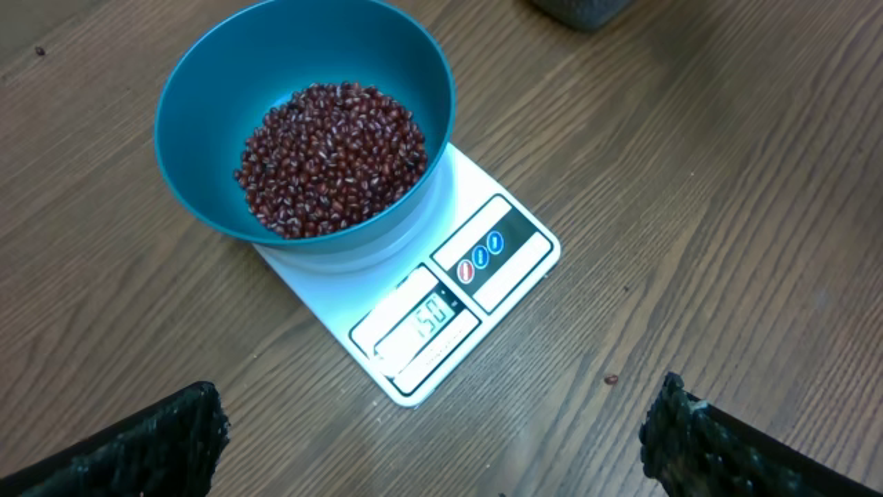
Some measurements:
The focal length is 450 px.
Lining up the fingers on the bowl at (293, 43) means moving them 10.0 cm to the left and 6.5 cm up.
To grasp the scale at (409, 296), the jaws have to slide left.
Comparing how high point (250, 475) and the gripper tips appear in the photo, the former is lower.
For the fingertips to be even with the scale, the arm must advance 17.9 cm.
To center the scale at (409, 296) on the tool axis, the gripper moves 2.2 cm to the left and 8.4 cm down.
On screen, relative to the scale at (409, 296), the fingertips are lower.
